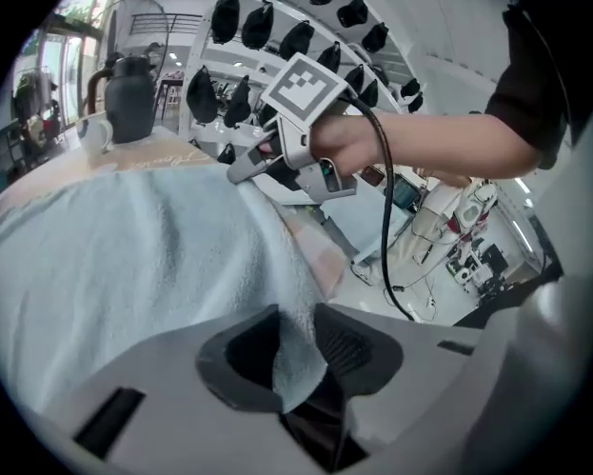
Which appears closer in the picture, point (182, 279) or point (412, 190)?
point (182, 279)

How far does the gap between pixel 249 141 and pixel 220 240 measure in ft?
2.835

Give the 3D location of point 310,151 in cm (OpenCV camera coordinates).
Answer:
(1.4, -8.5, 12.9)

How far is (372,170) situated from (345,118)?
1.240 meters

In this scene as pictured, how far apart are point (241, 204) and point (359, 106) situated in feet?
0.578

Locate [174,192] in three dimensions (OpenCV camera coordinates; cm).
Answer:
(-15.5, -5.6, 14.5)

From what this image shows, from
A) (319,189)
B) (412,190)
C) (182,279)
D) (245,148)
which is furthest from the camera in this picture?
(412,190)

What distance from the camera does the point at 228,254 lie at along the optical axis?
133 mm

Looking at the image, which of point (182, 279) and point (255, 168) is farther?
point (255, 168)

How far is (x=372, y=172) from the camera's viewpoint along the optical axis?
3.614ft

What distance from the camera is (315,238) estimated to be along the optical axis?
0.611 feet

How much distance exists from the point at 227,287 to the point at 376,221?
1.186 m

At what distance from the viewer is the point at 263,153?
15.9cm

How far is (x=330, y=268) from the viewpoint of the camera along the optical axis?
0.534 ft

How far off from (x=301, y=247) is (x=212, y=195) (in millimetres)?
131

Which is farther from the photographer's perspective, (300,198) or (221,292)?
(300,198)

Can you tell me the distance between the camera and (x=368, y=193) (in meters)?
1.071

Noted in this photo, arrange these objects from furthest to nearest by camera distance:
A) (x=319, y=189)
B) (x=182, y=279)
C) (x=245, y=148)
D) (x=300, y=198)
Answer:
(x=300, y=198) → (x=245, y=148) → (x=319, y=189) → (x=182, y=279)

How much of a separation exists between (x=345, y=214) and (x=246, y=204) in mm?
1196

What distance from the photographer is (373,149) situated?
131 mm

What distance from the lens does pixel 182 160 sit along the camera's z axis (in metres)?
0.202

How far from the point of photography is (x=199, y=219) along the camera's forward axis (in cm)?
14.1

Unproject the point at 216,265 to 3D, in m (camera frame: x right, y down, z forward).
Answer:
(-0.077, 0.027, 0.127)
